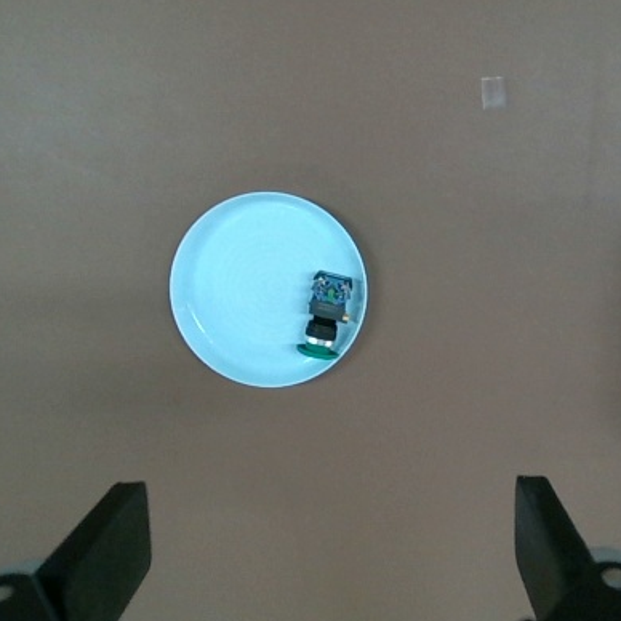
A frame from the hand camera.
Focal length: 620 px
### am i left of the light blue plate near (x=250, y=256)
nope

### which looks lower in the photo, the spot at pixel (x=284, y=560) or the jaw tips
the spot at pixel (x=284, y=560)

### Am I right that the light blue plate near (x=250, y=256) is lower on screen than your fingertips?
nope

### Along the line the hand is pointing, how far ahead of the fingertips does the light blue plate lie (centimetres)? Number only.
42.8

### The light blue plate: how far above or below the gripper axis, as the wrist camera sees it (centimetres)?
up by 2.3

